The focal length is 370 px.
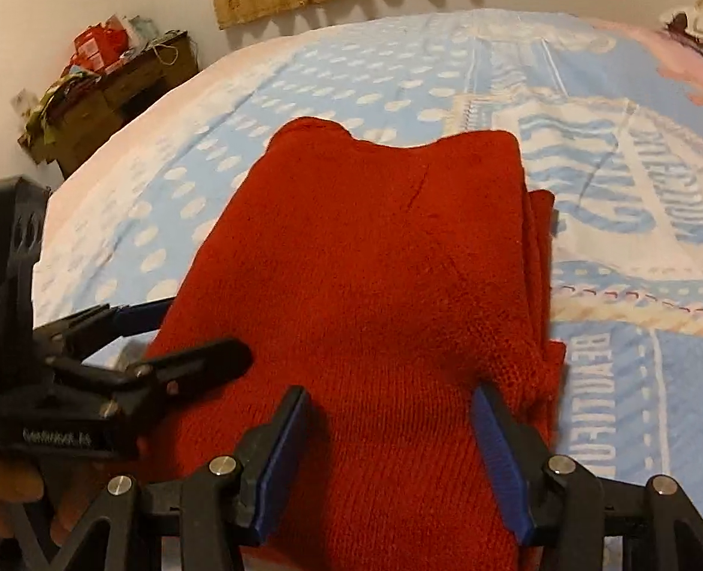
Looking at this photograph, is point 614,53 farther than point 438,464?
Yes

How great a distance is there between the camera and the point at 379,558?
0.092m

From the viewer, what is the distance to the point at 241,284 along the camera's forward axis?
17.9 centimetres

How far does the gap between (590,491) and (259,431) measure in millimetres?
84

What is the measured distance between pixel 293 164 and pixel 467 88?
0.263 meters

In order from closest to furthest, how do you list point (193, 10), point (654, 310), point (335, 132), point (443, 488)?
point (443, 488), point (654, 310), point (335, 132), point (193, 10)

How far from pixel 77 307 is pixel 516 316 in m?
0.372

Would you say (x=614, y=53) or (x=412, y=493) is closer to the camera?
(x=412, y=493)

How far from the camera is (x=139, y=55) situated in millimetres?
1597

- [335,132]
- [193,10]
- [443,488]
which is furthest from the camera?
[193,10]

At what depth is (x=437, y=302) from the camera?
13.9cm

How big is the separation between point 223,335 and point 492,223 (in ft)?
0.444

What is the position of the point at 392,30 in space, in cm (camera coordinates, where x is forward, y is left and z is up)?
(74.5, -8.4, 62.8)

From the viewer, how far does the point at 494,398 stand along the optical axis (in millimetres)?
102

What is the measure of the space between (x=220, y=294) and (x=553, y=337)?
6.45 inches

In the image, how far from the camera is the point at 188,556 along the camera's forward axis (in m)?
0.048

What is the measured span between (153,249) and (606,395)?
35.9cm

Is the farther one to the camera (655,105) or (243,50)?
(243,50)

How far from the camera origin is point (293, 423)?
0.329ft

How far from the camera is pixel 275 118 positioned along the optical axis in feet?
1.465

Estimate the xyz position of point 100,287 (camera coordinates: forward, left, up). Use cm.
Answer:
(30.0, 24.5, 0.0)

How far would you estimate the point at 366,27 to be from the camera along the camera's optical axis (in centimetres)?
86.7

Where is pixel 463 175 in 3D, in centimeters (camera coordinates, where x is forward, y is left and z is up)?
(19.2, -6.1, 6.2)
